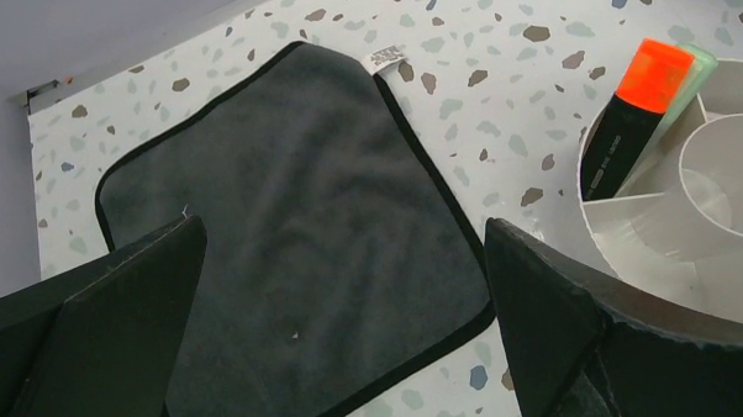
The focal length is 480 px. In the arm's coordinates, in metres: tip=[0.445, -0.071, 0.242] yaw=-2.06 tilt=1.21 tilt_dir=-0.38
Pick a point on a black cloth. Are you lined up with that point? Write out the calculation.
Black cloth: at (343, 279)
Going straight down, the gripper lands at: (433, 284)
Gap right in the image ~ -0.069 m
Gap up in the image ~ 0.004 m
Image right, in the arm's axes = (cos(yaw), sin(yaw)) = (cos(-2.06), sin(-2.06)) = (-0.470, -0.883)
Image up, in the arm's axes = (-sin(yaw), cos(yaw)) = (0.883, -0.470)
Move = gap right * image right + gap up * image up = -0.069 * (-0.470, -0.883) + 0.004 * (0.883, -0.470) = (0.036, 0.059) m
Goal = tip + move = (0.445, -0.071) + (0.036, 0.059) = (0.481, -0.012) m
Distance to move = sqrt(0.036**2 + 0.059**2) = 0.069 m
Lined up (within 0.02 m)? 0.069 >= 0.02, so no
